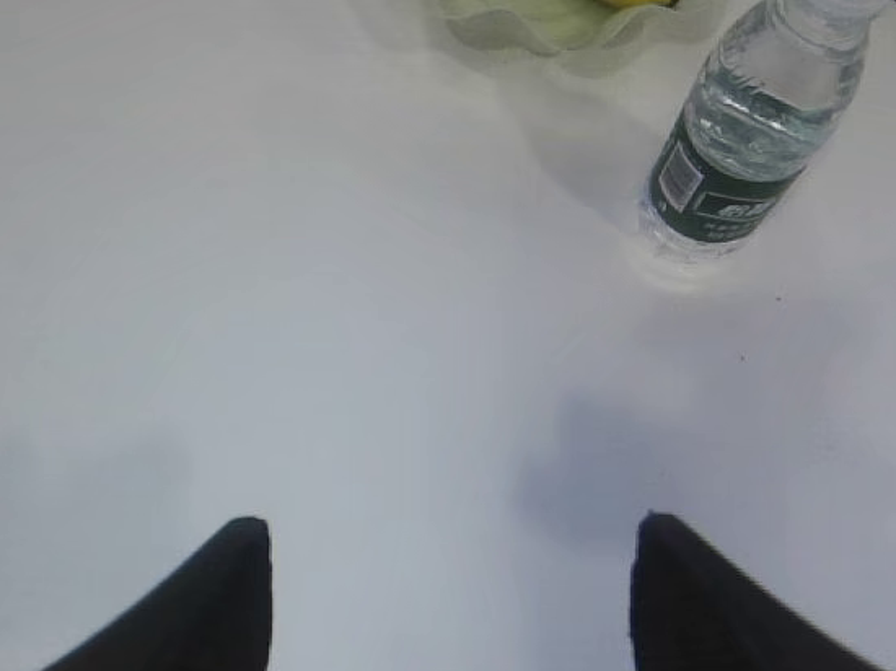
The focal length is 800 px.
<question>Should you shift left or right to be lined up with the bottle at 774,87?</question>
<answer>Right</answer>
